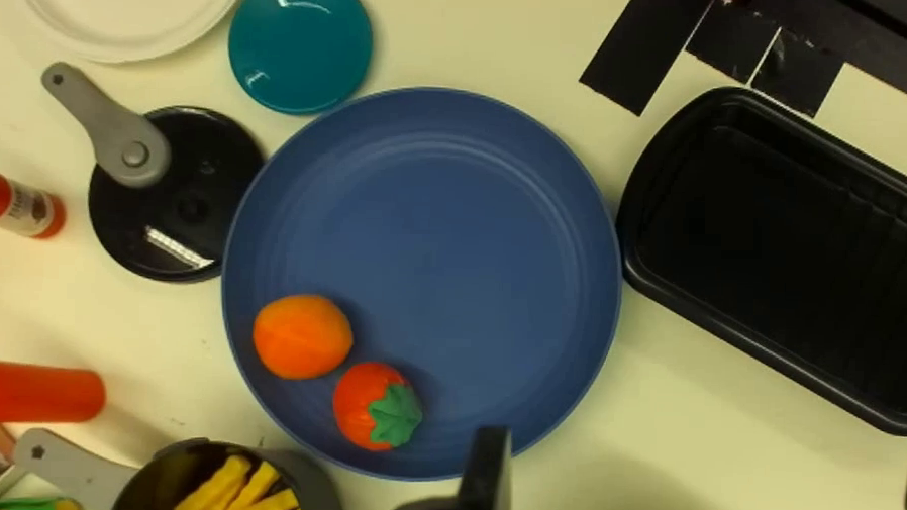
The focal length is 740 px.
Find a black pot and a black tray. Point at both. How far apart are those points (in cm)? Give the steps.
Black pot: at (322, 496), depth ≈ 46.1 cm
Black tray: at (818, 260), depth ≈ 49.9 cm
Offset across the image ≈ 35.6 cm
Depth offset = 49.9 - 46.1 = 3.8 cm
Distance = sqrt(offset across the image^2 + depth offset^2) = sqrt(35.6^2 + 3.8^2) = 35.8 cm
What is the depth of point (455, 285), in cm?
49.5
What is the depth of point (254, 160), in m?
0.496
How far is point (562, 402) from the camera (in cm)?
46.5
